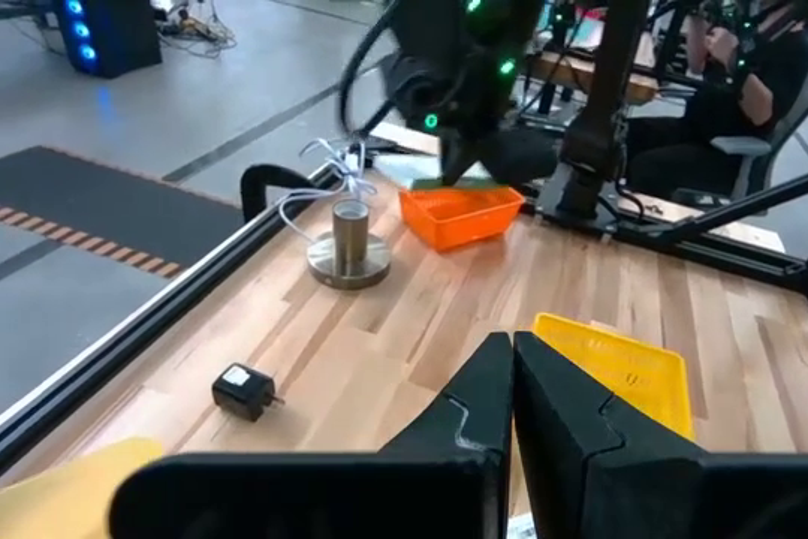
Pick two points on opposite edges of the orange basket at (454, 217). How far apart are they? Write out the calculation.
Physical size ≈ 15.7 cm
Edge pixels: (405, 220), (514, 218)
Size in pixels = √((514 - 405)² + (220 - 218)²) = 109 px
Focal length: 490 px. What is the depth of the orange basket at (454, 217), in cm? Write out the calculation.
Depth = focal length · physical size / size in pixels = 490 · 15.7 / 109 = 70.6 cm
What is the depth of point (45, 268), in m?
1.606
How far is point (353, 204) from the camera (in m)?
0.565
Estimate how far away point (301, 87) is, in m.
3.252
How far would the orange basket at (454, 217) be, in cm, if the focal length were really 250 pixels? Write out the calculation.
Depth = focal length · physical size / size in pixels = 250 · 15.7 / 109 = 36.0 cm
